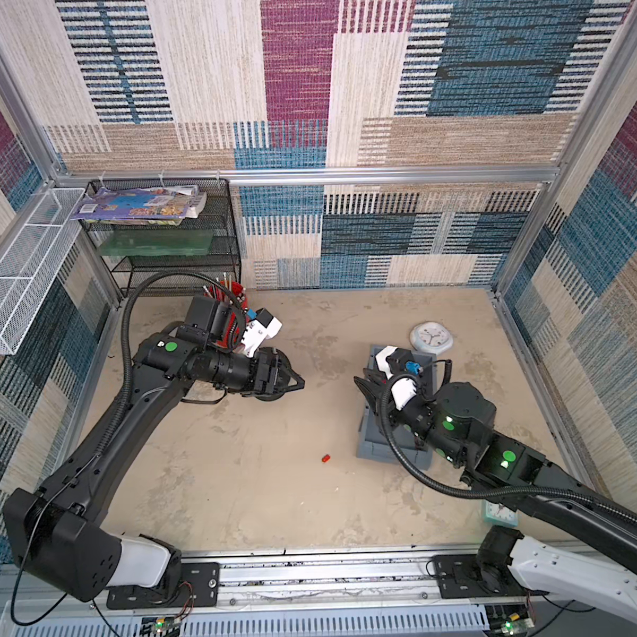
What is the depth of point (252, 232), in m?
1.11
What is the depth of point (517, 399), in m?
1.00
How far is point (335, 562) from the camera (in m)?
0.79
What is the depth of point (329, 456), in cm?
90.8
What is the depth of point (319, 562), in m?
0.79
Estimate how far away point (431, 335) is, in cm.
108.3
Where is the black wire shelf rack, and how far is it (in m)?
(138, 234), 1.050 m
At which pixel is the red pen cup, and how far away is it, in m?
(231, 291), 1.045 m
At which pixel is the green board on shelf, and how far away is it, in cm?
(131, 242), 100.0 cm
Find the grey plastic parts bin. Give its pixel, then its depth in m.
(412, 454), 0.850 m
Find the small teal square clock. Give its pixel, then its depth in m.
(495, 511), 0.810 m
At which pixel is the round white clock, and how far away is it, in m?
(436, 337), 1.086 m
